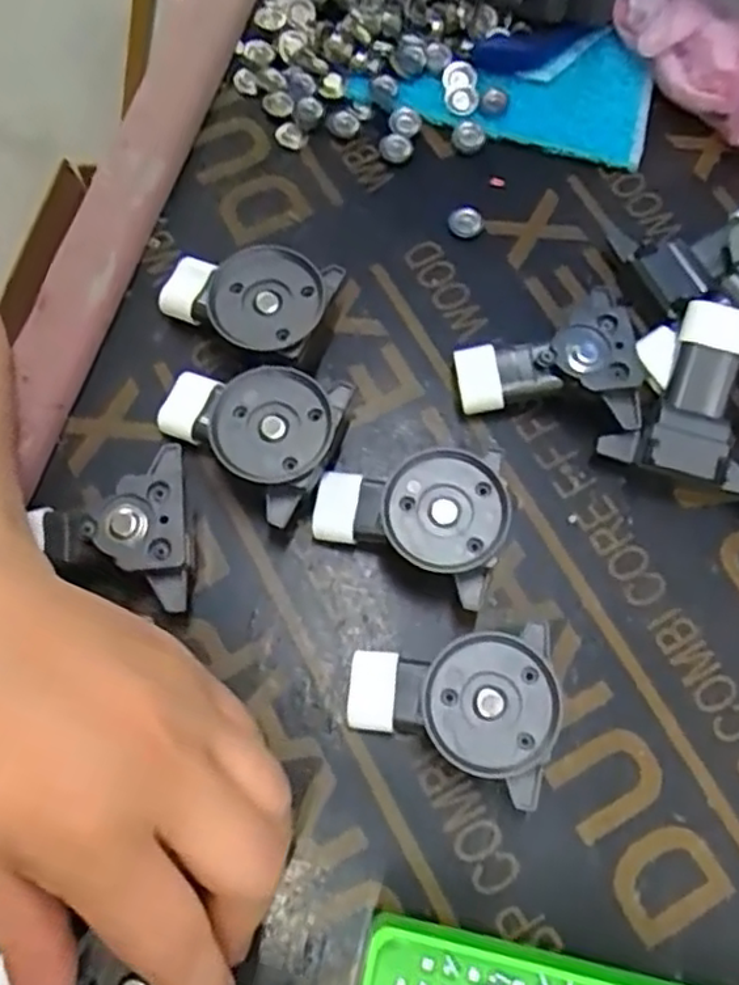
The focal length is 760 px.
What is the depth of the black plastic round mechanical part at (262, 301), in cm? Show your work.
Edge pixels: (175, 266), (322, 318)
Real size ≈ 6.0 cm
Size in pixels = √((322 - 175)² + (318 - 266)²) = 156 px
Depth = focal length · real size / size in pixels = 760 · 6.0 / 156 = 29.2 cm
